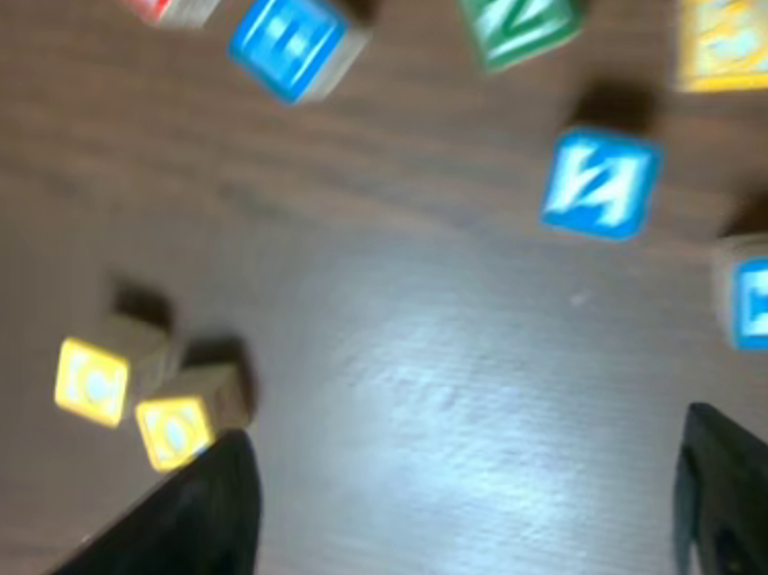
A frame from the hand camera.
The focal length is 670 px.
- Project the centers of the blue-lettered cube seen at (297, 43) and the yellow cube seen at (744, 46) onto the image's horizontal axis. Which end of the resulting interval, right or left, comes from the yellow cube seen at (744, 46)? Answer in JSON.
- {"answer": "right"}
- Which way should the wrist shift in the image, left or right, to go from hovering above the yellow cube seen at (744, 46) to hovering above the wooden block seen at (193, 408)? Answer in JSON.
- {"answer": "left"}
- With respect to the blue-lettered cube seen at (297, 43), does a leftward slide of the gripper in the camera image move it toward it or away from it? Answer in JSON.
- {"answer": "toward it"}
- Should a rope on the wooden block seen at (193, 408) be pulled leftwards to centre it in the frame? Answer in JSON.
- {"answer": "no"}
